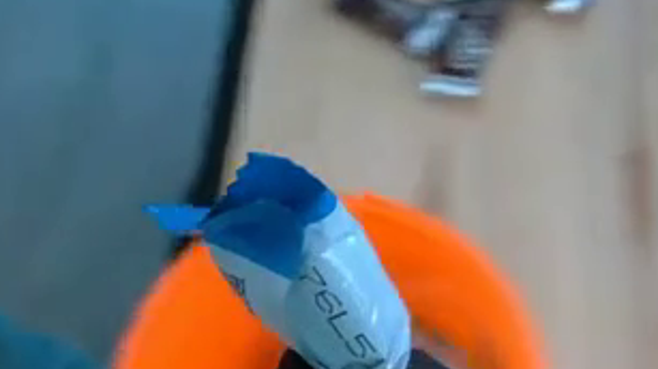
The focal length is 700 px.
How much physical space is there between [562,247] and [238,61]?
22.8cm

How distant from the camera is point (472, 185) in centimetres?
36.5

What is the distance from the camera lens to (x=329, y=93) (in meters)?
0.415

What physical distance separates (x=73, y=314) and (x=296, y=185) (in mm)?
1315

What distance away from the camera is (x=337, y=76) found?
1.376 feet

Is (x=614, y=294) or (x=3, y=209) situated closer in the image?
(x=614, y=294)

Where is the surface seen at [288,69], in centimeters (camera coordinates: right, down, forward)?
(-2.5, -6.8, 43.1)

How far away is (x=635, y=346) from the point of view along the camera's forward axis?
31.0 cm

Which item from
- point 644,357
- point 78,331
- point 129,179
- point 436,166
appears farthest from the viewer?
point 129,179

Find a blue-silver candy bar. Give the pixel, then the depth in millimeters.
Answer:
[318, 288], 82 millimeters

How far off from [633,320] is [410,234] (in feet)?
0.443

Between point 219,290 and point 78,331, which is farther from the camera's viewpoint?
point 78,331

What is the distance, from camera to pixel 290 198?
84 mm

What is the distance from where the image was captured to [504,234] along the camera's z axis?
349 millimetres

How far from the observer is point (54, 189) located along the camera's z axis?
1431 millimetres

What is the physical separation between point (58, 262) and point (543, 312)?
1.202 meters

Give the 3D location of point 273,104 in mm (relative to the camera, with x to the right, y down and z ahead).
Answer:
(-34, -47, 423)

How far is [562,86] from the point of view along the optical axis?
1.238 ft
